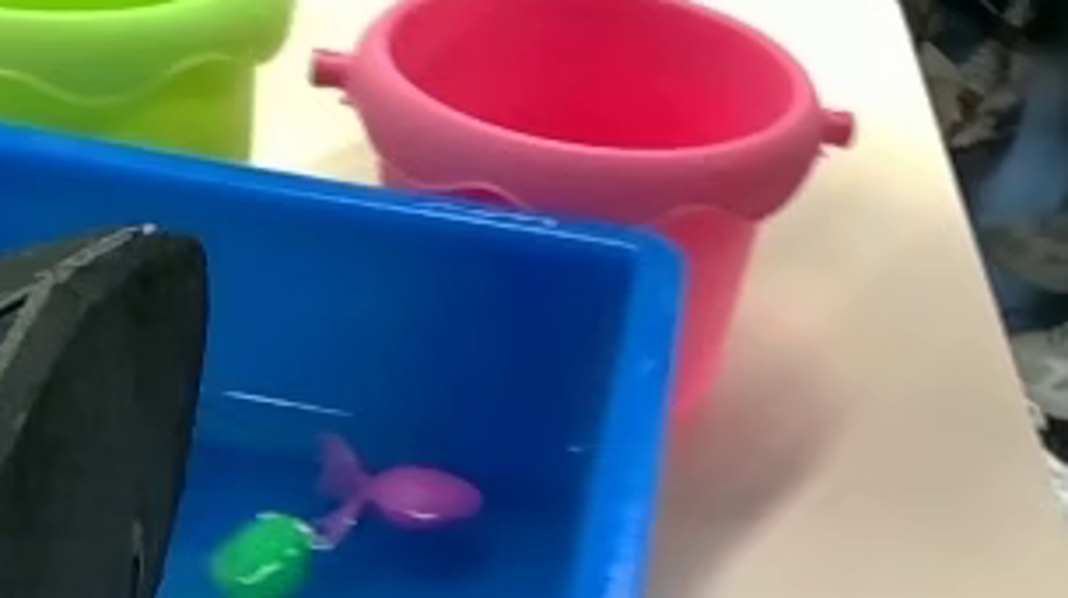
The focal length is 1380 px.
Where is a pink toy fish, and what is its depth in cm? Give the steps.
Position in the image: (418, 498)
Edges: (320, 491), (477, 491)
Size in pixels = 477 - 320 = 157 px
True size ≈ 3.5 cm
Distance from the camera = focal length * true size / size in pixels = 1380 * 3.5 / 157 = 30.8 cm
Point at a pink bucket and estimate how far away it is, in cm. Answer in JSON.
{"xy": [558, 96], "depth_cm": 38.2}
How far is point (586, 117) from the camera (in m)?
0.386
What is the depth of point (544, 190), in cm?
29.5
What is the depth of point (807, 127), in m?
0.321
